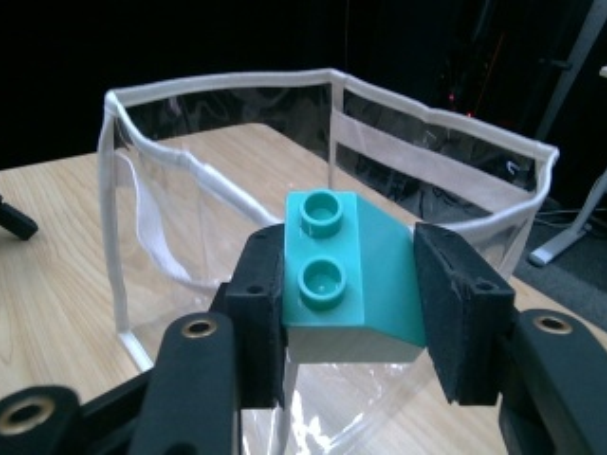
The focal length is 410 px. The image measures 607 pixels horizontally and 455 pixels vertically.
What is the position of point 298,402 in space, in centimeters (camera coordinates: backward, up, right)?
(-32.5, -13.9, -0.4)

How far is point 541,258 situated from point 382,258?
68.72 inches

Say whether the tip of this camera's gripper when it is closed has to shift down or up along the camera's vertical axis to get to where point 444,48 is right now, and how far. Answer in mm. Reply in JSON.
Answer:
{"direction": "up", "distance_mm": 634}

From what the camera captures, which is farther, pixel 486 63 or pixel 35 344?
pixel 486 63

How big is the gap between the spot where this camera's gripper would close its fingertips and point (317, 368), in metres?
0.267

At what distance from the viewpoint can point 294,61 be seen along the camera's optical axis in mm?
1544

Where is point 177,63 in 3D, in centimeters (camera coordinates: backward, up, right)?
(-134.8, 53.3, -40.9)

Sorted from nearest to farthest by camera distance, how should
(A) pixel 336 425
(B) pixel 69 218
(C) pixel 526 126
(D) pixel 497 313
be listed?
(D) pixel 497 313
(A) pixel 336 425
(B) pixel 69 218
(C) pixel 526 126

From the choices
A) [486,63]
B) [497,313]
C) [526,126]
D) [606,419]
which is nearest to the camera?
[606,419]

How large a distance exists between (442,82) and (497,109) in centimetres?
27.8

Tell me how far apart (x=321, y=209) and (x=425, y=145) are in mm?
255

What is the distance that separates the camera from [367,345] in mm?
87

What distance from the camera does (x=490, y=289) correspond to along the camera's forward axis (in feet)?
0.232

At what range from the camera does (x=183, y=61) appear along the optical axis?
1.357 metres

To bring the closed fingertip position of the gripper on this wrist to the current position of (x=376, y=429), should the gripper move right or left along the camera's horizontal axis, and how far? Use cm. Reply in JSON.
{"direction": "right", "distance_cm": 4.3}

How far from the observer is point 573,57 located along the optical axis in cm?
165.3

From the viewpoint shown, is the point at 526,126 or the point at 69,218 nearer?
the point at 69,218

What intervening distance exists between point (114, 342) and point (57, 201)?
23.6cm

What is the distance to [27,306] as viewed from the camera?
373mm

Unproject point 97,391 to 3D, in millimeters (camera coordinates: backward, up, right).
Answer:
(-315, -124, -155)

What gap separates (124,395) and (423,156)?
11.85 inches

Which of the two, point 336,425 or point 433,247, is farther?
point 336,425

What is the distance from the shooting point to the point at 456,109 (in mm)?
1975

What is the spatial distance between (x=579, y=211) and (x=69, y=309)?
204.1 cm

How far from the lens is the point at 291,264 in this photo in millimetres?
87

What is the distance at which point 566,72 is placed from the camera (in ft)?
5.525

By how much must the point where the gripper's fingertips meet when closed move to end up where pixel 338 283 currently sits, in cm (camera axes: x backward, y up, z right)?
(3.0, -0.5, -0.6)
